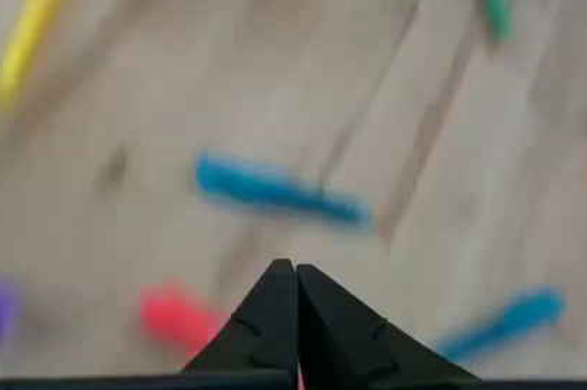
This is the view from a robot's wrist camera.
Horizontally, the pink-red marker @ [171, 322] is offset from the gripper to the left.
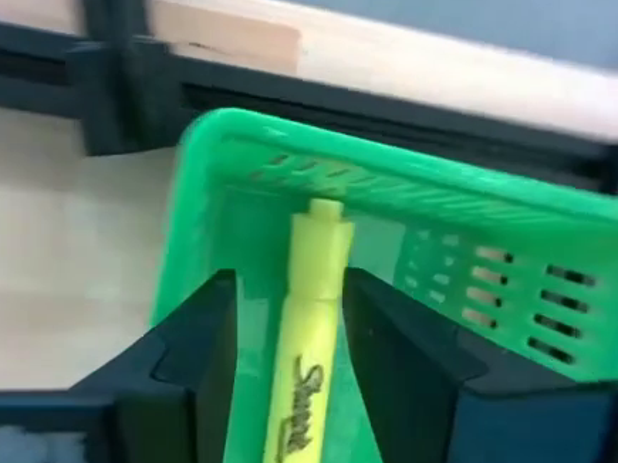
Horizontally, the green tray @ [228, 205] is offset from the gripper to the left.
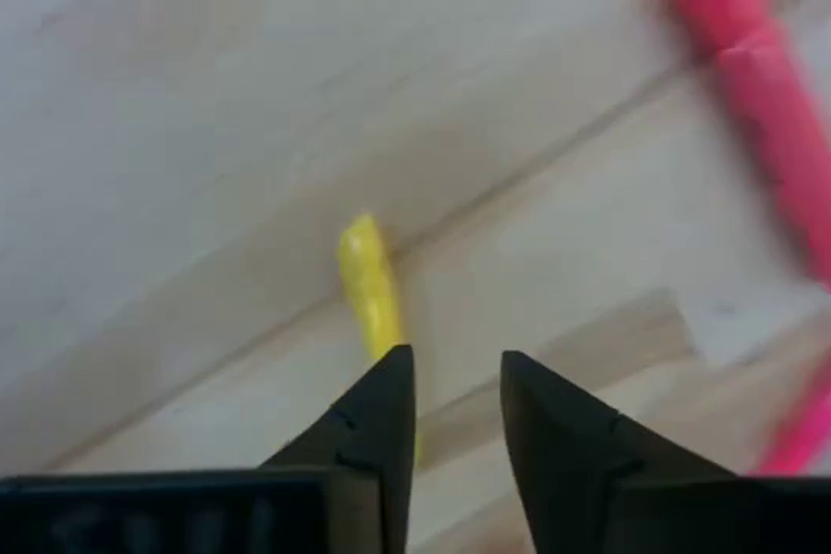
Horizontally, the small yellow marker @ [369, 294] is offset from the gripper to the left.
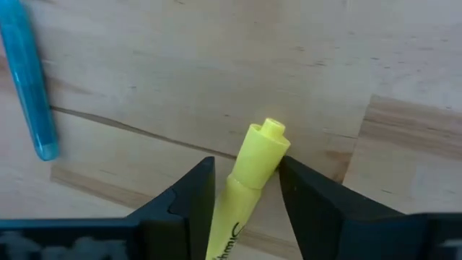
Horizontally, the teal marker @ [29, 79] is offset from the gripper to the left.
